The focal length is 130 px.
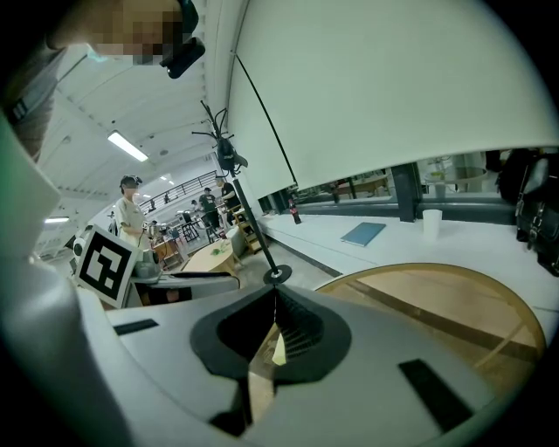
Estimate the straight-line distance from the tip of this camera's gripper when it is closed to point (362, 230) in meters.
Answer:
0.70

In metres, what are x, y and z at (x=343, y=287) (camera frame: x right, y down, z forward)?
(0.196, 0.196, 0.338)

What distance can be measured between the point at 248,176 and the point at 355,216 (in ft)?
7.27

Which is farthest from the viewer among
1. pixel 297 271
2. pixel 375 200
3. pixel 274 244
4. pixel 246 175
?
pixel 246 175

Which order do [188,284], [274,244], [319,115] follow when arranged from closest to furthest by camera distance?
[188,284]
[319,115]
[274,244]

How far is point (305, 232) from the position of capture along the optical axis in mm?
1051

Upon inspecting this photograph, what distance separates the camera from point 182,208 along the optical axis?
3.58 m

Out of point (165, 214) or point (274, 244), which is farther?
point (165, 214)

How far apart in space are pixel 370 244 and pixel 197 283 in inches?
25.52

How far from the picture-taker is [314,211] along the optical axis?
4.298 ft

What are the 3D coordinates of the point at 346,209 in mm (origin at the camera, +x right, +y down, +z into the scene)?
(533, -92, 942)

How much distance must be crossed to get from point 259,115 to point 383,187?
1.96 metres

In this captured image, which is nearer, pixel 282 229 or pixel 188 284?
pixel 188 284

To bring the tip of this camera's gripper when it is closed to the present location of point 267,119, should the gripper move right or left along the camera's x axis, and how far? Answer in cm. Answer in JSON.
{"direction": "left", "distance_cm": 8.2}

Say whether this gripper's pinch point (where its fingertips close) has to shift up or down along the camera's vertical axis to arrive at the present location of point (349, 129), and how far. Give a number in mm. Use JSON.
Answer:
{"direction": "up", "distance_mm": 512}

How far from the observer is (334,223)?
0.91m

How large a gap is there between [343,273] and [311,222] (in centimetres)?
52.3

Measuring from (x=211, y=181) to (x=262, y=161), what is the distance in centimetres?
287.3

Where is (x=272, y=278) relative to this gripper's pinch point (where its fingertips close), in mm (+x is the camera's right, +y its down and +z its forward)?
(-40, 505, 1120)

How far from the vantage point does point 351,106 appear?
456mm

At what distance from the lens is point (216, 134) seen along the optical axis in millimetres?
959

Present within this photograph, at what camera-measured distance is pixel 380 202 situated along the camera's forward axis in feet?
2.46

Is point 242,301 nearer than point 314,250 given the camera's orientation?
Yes

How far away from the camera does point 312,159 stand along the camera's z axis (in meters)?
0.88

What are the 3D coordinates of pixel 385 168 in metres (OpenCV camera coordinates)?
(0.489, -0.239, 0.471)

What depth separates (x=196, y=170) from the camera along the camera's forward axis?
3574mm

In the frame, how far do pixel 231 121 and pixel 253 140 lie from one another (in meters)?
1.06
